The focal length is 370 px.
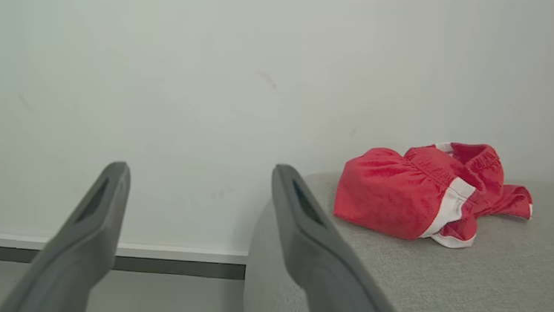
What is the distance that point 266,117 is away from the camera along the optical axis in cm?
63.3

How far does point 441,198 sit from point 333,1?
0.346m

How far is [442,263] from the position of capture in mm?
360

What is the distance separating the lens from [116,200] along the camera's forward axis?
0.087 metres

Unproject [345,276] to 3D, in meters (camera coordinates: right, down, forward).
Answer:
(0.013, 0.024, 0.075)

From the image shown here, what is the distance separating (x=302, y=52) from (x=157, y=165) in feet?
1.055

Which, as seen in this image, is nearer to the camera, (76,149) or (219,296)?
(76,149)

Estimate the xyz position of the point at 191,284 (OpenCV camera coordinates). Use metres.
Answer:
(-0.177, 0.268, 0.741)

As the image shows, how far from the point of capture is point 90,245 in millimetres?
74

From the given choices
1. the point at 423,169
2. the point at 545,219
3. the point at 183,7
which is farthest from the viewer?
the point at 183,7

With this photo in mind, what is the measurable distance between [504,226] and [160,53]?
0.503m

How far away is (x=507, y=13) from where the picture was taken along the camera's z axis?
0.612 m

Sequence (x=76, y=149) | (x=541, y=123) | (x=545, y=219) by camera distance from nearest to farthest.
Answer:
(x=545, y=219), (x=76, y=149), (x=541, y=123)

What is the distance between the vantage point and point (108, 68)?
1.834ft

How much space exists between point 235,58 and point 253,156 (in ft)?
0.587

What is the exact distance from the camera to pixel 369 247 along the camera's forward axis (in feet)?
1.253

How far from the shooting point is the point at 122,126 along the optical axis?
23.76 inches

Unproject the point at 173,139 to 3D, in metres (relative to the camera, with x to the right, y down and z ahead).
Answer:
(-0.184, -0.030, 0.627)

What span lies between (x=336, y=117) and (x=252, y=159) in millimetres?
161

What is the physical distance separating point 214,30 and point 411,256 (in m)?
0.413

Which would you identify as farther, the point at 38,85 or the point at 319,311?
the point at 38,85

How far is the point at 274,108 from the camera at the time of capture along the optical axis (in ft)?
2.063

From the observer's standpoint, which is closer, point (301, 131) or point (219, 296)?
point (301, 131)
